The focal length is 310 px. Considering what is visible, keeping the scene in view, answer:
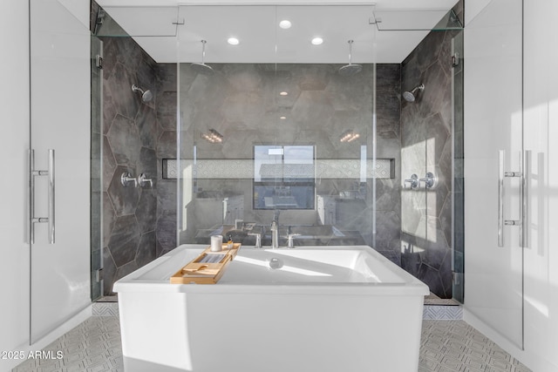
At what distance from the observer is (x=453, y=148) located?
8.17ft

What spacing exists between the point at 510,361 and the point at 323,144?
181 cm

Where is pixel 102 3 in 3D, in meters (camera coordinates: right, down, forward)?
(-1.42, -1.47, 2.50)

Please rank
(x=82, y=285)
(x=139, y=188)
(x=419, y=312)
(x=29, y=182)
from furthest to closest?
(x=139, y=188) → (x=82, y=285) → (x=29, y=182) → (x=419, y=312)

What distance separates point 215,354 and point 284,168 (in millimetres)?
1448

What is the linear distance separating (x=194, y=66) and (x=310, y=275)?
74.0 inches

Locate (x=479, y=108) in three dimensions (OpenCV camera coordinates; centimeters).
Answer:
(141, -55, 220)

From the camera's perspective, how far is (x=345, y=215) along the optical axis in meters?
2.54

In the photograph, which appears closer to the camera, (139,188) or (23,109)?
(23,109)

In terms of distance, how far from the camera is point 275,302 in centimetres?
146

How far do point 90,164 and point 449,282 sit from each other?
302 cm

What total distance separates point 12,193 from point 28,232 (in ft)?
0.77

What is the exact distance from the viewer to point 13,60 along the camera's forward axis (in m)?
1.73

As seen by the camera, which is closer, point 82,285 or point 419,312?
point 419,312

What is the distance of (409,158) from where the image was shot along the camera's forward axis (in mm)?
3289

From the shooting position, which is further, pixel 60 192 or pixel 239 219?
pixel 239 219

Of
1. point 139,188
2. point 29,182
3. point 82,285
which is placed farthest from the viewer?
point 139,188

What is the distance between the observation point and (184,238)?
8.25ft

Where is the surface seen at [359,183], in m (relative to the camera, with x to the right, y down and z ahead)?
(0.65, -0.02, 2.52)

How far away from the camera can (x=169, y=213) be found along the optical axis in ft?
11.7

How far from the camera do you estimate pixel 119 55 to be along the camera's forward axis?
281 cm

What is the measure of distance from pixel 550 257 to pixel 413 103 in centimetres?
200

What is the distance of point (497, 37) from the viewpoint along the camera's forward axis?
201cm
